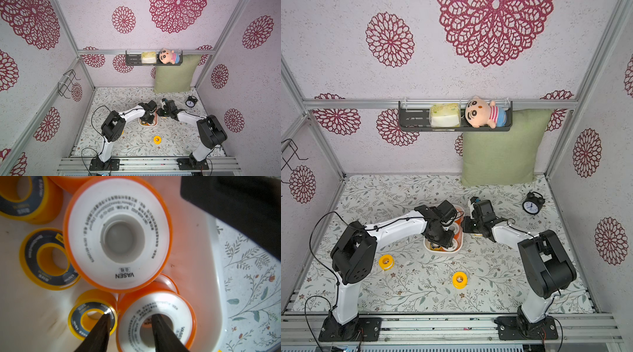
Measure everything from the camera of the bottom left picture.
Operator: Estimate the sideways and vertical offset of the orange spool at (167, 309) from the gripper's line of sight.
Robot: right by 1.1 inches and up by 0.8 inches
